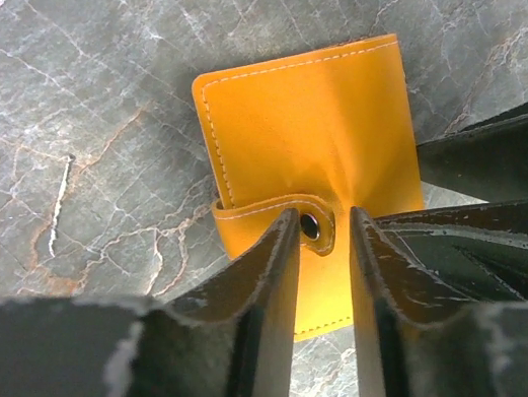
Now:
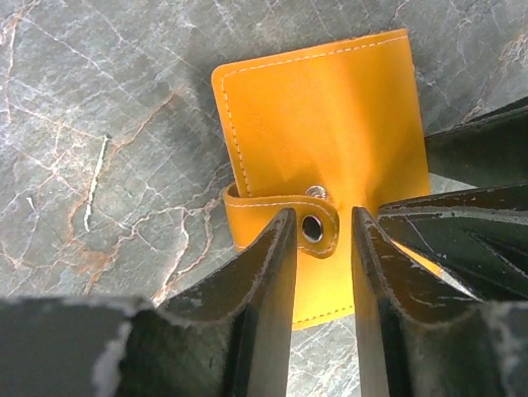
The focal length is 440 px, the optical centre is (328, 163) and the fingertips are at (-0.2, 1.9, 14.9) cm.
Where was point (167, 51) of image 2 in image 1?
[133, 64]
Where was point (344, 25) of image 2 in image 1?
[321, 33]
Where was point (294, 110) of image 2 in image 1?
[277, 120]
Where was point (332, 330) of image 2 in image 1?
[317, 347]
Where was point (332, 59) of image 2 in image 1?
[318, 67]
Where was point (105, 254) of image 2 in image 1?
[73, 280]
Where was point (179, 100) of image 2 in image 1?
[148, 116]
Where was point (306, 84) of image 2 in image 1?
[289, 94]
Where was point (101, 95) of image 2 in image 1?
[63, 114]
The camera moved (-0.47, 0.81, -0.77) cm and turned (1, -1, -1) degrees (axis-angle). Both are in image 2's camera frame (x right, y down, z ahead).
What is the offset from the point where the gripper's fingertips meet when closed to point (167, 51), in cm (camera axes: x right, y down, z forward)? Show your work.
Match in image 1: (133, 64)
Lens distortion: small
Corrected for the turn = (133, 64) rotated by (-1, 1, 1) degrees = (145, 69)
Parallax in x = 145 − 167 = -22 px
Pixels from centre = 145 − 328 = -183 px
Depth = (focal length × move right − pixels from centre × move ahead) ÷ parallax = (440 × (-0.47) − (-183) × (-0.77)) ÷ (-22) = (-206.8 − 140.91) ÷ (-22) = -347.71 ÷ (-22) = 15.8 cm
Right of the camera = (x − centre x) × depth ÷ focal length = (167 − 328) × 15.8 ÷ 440 = -5.8 cm
Down from the camera = (y − centre y) × depth ÷ focal length = (51 − 163) × 15.8 ÷ 440 = -4.0 cm
Offset = (right, down, depth) − fingertips = (-5.8, -4.0, 15.8) − (-0.2, 1.9, 14.9) = (-5.6, -5.9, 0.9) cm
Would closing now pinch that exact spot? no
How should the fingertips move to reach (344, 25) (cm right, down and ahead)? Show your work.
Match in image 1: (321, 33)
Lens distortion: small
Corrected for the turn = (321, 33) rotated by (-1, 1, 1) degrees = (331, 41)
Parallax in y = 41 − 25 = 16 px
Pixels from centre = 41 − 163 = -122 px
Depth = (focal length × move down − pixels from centre × move ahead) ÷ parallax = (440 × 0.81 − (-122) × (-0.77)) ÷ 16 = (356.4 − 93.94) ÷ 16 = 262.46 ÷ 16 = 16.4 cm
Right of the camera = (x − centre x) × depth ÷ focal length = (344 − 328) × 16.4 ÷ 440 = 0.6 cm
Down from the camera = (y − centre y) × depth ÷ focal length = (25 − 163) × 16.4 ÷ 440 = -5.1 cm
Offset = (right, down, depth) − fingertips = (0.6, -5.1, 16.4) − (-0.2, 1.9, 14.9) = (0.8, -7.0, 1.5) cm
Would closing now pinch that exact spot? no
